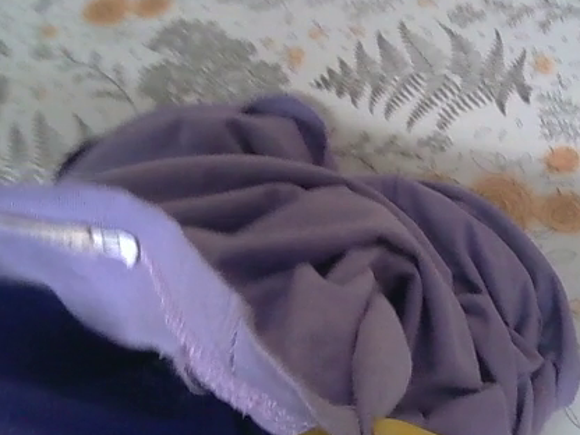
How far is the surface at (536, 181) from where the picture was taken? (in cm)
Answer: It's about 33.8 centimetres away.
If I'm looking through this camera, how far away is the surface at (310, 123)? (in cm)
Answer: Approximately 37.2 centimetres.
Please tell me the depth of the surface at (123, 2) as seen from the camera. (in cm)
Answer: 48.9 centimetres or so.
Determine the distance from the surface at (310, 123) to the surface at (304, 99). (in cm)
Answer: approx 3.9 centimetres
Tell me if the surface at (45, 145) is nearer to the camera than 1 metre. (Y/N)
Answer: Y
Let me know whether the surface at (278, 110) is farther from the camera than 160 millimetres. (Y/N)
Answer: Y
